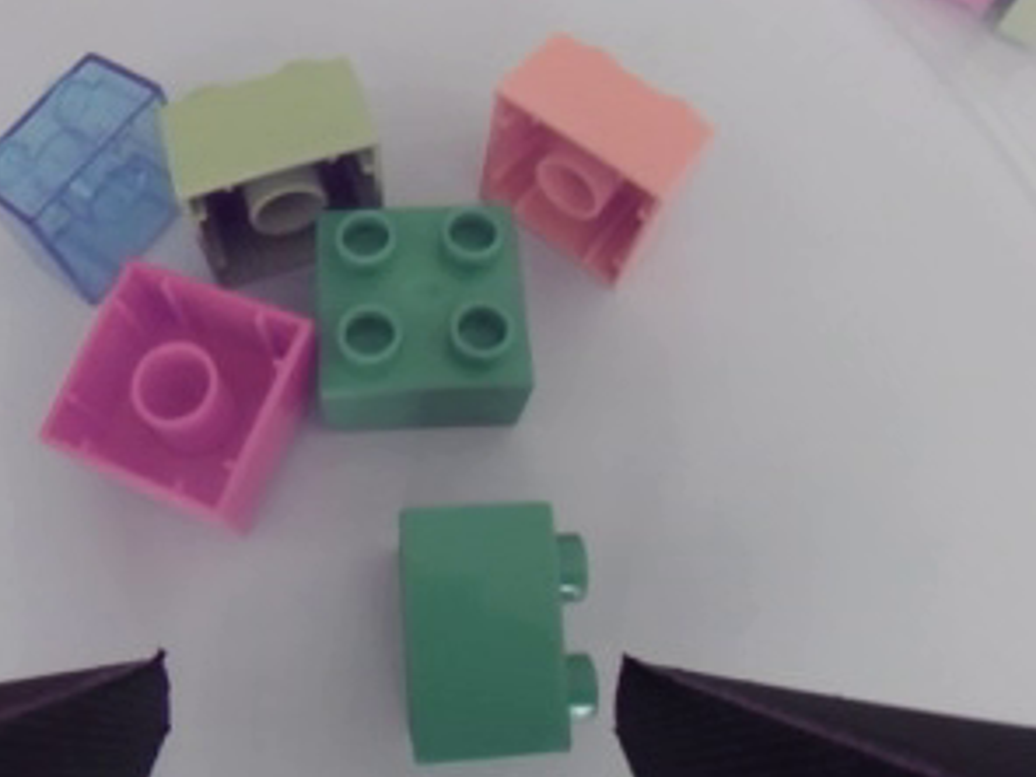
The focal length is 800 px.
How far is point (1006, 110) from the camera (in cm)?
15.3
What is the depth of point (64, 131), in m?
0.11
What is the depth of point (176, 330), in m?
0.12
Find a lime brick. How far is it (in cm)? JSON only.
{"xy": [274, 155], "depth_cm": 11.0}
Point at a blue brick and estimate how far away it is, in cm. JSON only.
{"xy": [71, 169], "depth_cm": 11.3}
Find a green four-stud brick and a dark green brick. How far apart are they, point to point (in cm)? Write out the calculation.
Green four-stud brick: pixel (425, 313), depth ≈ 11.6 cm
Dark green brick: pixel (488, 628), depth ≈ 9.6 cm
Difference in the image plane ≈ 4.3 cm
Depth difference = 11.6 - 9.6 = 2.0 cm
Total distance = √(difference in the image plane² + depth difference²) = √(4.3² + 2.0²) = 4.7 cm
